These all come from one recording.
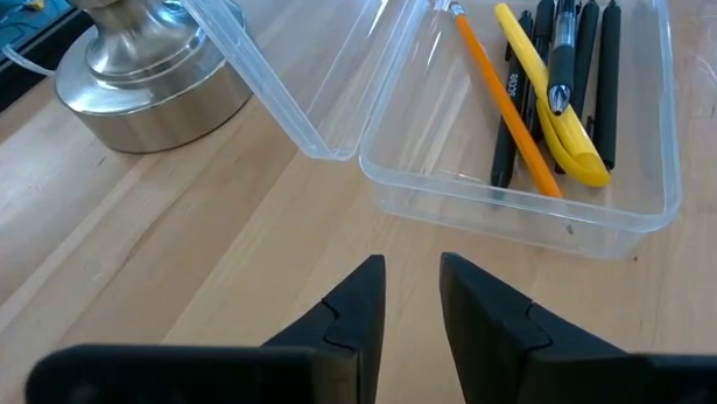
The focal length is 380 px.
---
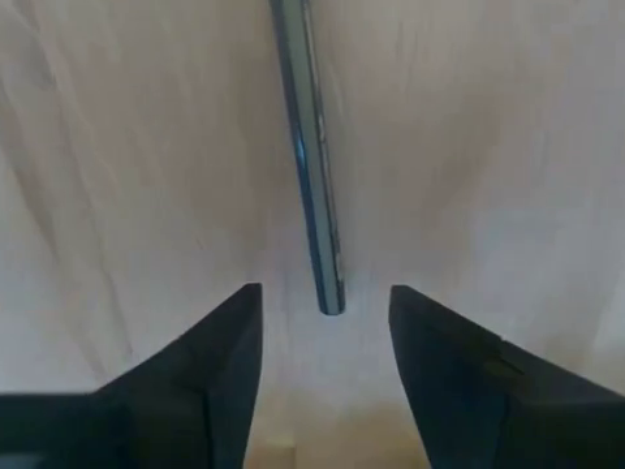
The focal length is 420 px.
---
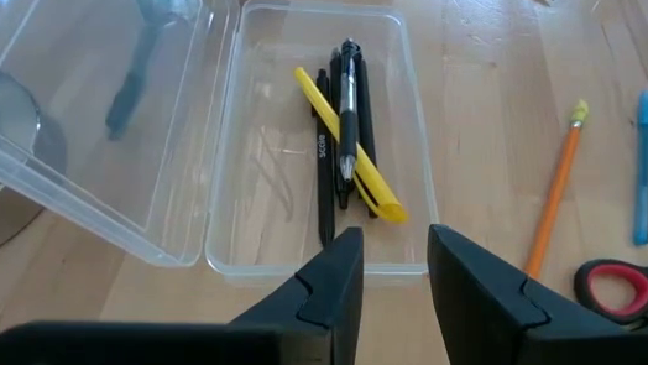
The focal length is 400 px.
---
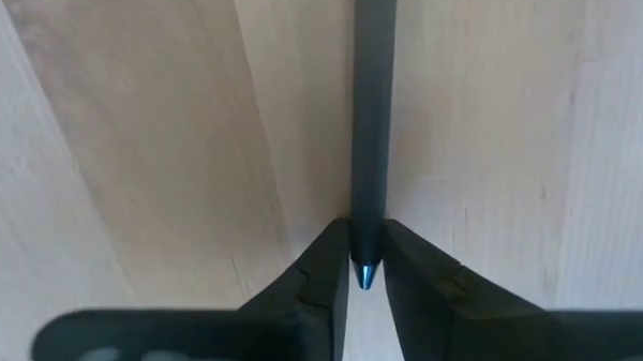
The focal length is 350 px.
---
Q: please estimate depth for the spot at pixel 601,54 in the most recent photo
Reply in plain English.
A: It's roughly 9.0 cm from the lens.
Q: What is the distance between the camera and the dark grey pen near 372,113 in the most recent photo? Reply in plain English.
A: The dark grey pen near 372,113 in the most recent photo sits about 8.4 cm away.
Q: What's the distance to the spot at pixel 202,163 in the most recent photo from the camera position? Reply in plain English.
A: 8.4 cm, roughly.
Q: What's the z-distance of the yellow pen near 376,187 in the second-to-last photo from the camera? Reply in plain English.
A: Depth: 23.9 cm.
